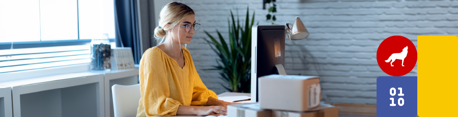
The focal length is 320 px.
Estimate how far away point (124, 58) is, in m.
2.777
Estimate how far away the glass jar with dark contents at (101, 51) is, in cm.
263.5
